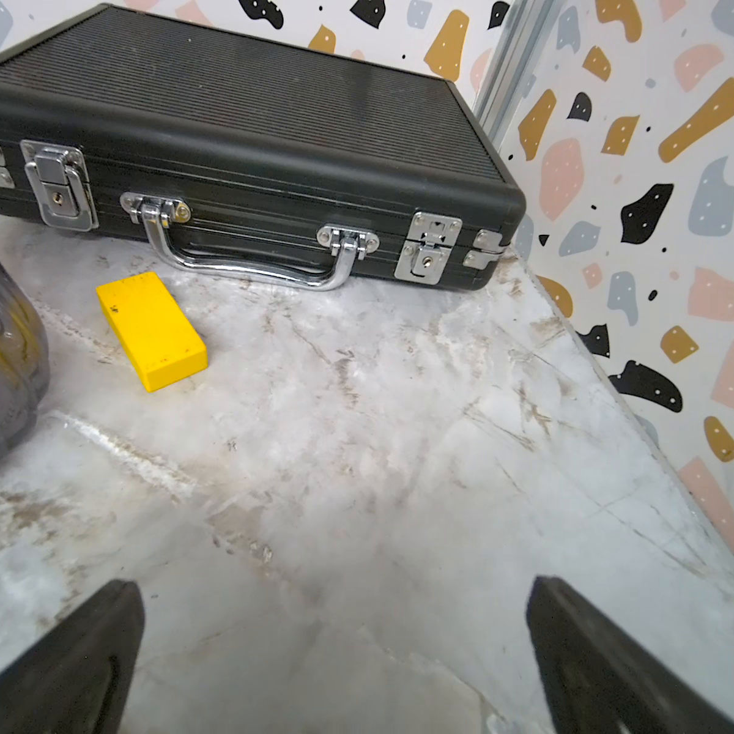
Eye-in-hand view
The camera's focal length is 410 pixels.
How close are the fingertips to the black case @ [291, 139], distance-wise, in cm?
Something like 20 centimetres.
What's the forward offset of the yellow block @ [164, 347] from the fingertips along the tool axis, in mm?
About 108 millimetres, forward only.
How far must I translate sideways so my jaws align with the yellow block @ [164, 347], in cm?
From here, 8 centimetres to the left.
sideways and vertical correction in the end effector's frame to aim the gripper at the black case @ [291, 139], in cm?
It's 3 centimetres to the left and 9 centimetres up in the gripper's frame.
